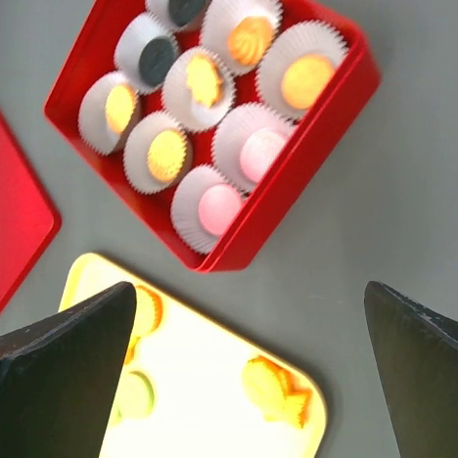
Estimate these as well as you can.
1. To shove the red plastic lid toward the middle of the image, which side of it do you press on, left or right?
left
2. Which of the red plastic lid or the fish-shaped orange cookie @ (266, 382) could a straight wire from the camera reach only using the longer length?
the red plastic lid
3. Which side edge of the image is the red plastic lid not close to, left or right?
right
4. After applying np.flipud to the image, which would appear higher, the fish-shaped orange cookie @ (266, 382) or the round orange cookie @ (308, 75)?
the fish-shaped orange cookie
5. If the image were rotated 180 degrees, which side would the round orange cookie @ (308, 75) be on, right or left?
left
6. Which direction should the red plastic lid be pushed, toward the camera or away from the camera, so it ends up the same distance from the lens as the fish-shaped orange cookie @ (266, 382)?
toward the camera
